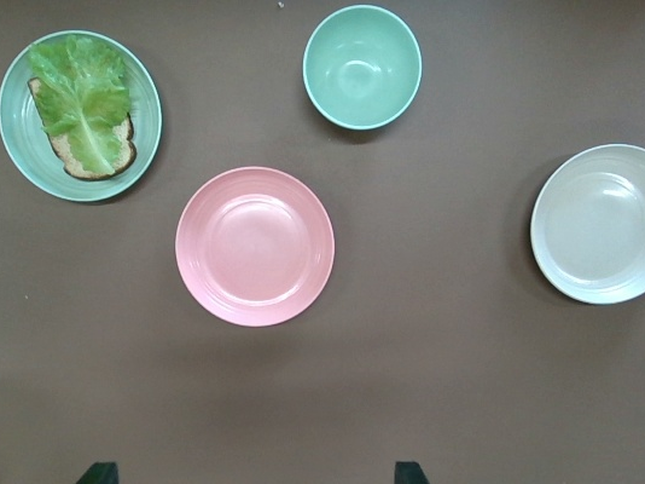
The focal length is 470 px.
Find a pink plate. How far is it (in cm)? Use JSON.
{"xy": [255, 241], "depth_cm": 60.4}
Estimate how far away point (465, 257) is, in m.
0.606
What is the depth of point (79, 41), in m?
0.554
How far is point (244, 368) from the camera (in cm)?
63.0
